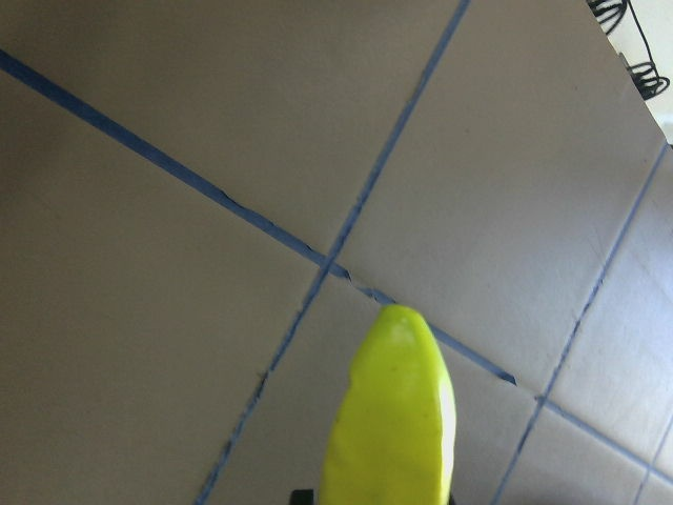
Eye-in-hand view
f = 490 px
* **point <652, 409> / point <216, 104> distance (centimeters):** 86
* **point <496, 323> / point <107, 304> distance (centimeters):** 42
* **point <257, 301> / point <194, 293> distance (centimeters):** 5
